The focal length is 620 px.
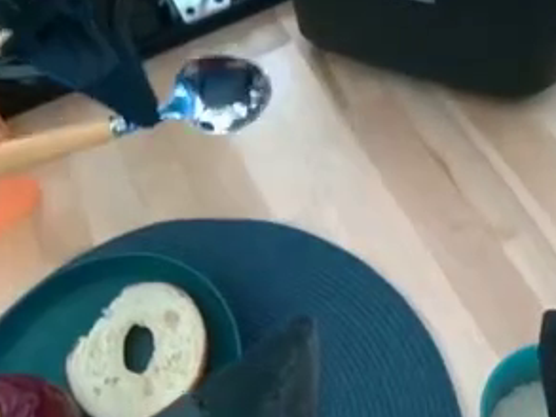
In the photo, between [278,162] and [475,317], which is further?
[278,162]

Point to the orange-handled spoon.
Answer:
(120, 122)

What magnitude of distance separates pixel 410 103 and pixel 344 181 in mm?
98

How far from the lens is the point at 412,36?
50.3 cm

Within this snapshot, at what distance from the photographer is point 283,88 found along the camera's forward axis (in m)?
0.584

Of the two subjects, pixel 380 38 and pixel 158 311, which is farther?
pixel 380 38

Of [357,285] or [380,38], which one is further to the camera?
[380,38]

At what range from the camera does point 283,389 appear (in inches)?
3.20

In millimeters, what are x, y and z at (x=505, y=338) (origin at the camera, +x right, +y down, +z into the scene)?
(156, 89, 403)

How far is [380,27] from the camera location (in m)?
0.515

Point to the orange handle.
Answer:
(44, 146)

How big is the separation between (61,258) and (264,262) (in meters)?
0.175

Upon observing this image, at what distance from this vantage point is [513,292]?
0.420m

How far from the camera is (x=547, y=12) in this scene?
432 millimetres

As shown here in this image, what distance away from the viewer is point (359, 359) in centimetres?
41.6

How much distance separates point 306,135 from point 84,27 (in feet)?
0.831

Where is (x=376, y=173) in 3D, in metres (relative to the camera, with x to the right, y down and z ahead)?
(0.082, -0.029, 0.505)

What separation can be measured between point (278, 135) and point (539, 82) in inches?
8.92

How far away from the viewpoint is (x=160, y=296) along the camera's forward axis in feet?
1.516
